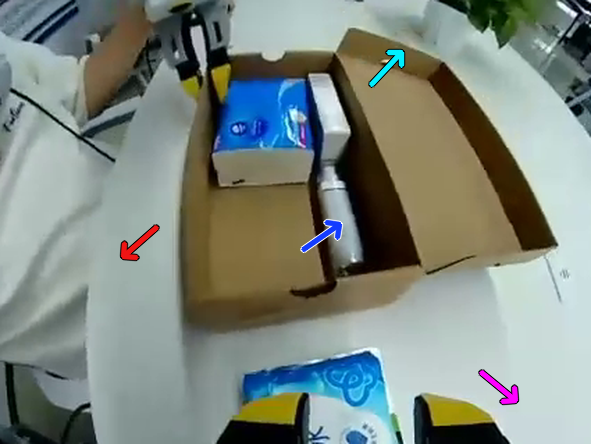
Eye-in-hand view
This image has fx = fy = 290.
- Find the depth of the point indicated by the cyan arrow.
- 33.0 centimeters from the camera.
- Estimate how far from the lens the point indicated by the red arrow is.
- It's about 27.2 centimeters away.
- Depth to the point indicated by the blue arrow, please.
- Depth: 25.9 centimeters.
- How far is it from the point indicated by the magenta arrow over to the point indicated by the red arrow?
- I'd say 44.7 centimeters.
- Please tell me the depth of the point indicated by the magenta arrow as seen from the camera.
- I'd say 20.2 centimeters.
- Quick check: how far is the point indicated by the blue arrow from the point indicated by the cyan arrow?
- Straight line: 26.2 centimeters.
